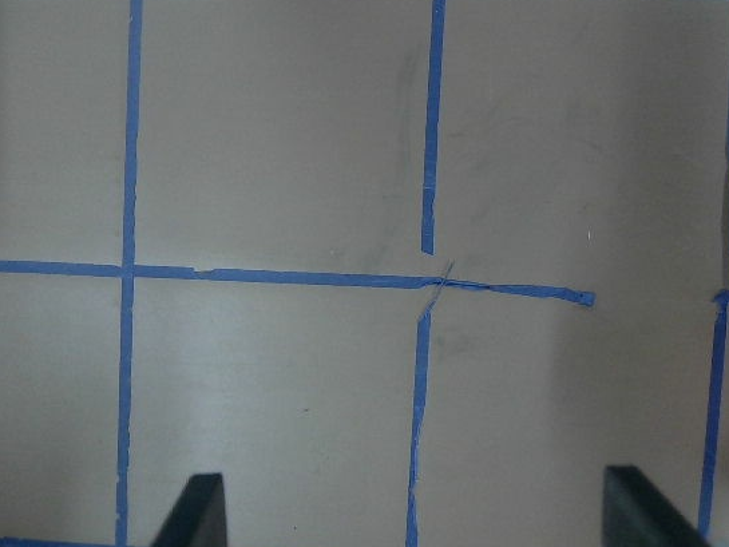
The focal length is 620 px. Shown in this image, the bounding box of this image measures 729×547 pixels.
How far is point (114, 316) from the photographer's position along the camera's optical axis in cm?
51.1

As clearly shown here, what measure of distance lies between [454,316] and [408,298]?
0.129 feet

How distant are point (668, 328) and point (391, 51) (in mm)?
313

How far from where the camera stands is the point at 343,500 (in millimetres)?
517

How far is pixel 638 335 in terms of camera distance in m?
0.50

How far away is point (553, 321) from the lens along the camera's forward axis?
501mm

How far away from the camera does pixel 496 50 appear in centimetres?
48.6

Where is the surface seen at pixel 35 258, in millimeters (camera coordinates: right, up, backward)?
(-271, 12, -510)

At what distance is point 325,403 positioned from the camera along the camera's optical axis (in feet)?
1.68

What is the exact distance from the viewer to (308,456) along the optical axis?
0.52 metres

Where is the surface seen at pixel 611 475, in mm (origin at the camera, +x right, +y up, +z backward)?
(56, -46, -143)

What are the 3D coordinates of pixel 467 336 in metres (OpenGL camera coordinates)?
(0.083, -0.051, -0.504)

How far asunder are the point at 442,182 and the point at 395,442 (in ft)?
0.70

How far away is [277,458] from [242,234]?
0.612 feet

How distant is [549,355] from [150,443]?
33.6 cm

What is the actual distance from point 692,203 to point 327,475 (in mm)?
366

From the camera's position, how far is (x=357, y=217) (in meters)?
0.50

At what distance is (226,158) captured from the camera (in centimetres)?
49.9
